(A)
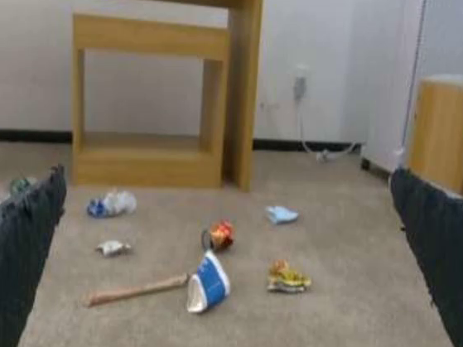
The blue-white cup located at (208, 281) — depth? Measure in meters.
0.9 metres
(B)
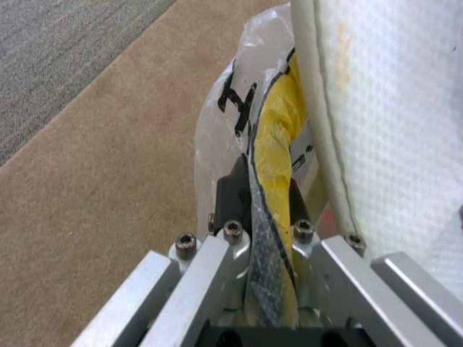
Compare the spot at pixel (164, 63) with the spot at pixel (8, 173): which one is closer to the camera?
the spot at pixel (8, 173)
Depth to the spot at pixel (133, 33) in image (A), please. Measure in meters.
1.4 metres
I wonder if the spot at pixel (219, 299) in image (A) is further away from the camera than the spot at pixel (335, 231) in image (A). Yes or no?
no
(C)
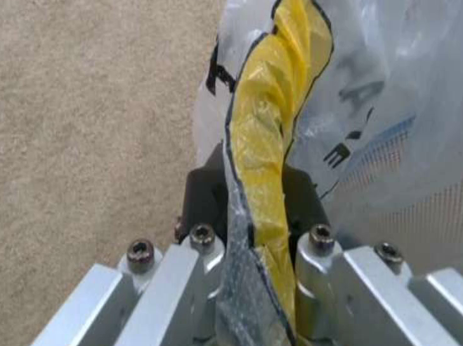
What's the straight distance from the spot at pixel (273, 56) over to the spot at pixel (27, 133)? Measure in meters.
0.4 metres
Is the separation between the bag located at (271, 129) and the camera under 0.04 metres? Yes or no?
no
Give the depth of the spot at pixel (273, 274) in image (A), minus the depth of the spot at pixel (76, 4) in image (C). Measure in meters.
0.6 metres
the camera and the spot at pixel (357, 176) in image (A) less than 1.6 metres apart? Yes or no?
no
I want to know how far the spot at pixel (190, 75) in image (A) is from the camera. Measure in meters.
2.1 metres
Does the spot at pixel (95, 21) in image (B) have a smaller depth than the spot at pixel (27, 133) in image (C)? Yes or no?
no
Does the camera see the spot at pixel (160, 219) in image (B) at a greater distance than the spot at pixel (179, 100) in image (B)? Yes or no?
no
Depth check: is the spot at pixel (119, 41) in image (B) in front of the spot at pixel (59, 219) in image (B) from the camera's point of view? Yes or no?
no
